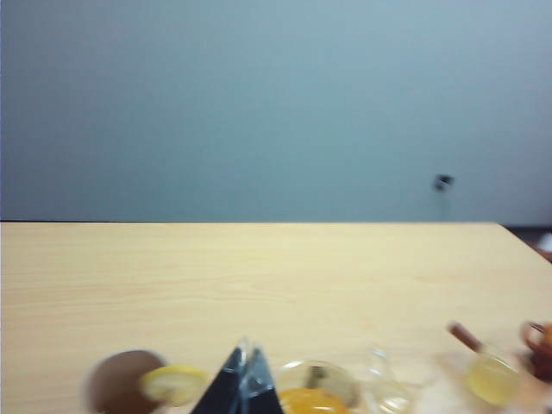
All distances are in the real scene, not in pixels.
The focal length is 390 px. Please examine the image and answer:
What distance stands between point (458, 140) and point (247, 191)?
3.895 ft

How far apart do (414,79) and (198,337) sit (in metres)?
1.730

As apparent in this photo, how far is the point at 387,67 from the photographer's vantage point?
180.0 centimetres

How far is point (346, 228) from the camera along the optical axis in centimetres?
83.0

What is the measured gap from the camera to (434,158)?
7.177 feet

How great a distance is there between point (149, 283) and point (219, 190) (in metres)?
1.377

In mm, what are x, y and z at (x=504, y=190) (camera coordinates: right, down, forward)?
(1371, -111, 2436)

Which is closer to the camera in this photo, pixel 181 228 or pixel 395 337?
pixel 395 337

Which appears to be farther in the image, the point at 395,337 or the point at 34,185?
the point at 34,185

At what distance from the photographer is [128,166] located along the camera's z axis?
5.893ft

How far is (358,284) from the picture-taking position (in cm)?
66.6

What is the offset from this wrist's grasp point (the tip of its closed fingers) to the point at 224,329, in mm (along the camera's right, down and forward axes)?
(-70, 127, 437)

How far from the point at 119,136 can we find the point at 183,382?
158.7 centimetres

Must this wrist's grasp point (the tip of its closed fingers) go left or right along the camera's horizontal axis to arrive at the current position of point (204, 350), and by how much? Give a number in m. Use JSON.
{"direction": "left", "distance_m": 0.090}

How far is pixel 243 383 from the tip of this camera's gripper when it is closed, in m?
0.005

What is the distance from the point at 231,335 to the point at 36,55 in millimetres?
1513

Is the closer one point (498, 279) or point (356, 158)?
point (498, 279)

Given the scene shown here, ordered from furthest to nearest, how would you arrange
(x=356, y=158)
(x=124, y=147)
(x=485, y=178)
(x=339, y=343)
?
(x=485, y=178)
(x=356, y=158)
(x=124, y=147)
(x=339, y=343)

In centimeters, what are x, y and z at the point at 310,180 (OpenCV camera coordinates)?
(14.0, -14.4, 204.7)

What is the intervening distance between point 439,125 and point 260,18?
3.560ft

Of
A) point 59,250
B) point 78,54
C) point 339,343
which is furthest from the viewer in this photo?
point 78,54

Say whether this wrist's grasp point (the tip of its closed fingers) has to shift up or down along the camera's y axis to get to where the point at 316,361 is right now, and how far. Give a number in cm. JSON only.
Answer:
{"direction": "down", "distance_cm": 16.1}

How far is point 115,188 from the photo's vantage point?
6.061 feet

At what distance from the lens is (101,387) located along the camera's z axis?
1.183ft

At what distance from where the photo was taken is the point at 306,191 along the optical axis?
2.077 m

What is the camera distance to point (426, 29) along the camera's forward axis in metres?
1.733

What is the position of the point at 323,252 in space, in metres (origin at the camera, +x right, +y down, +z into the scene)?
(0.075, 0.083, 0.736)
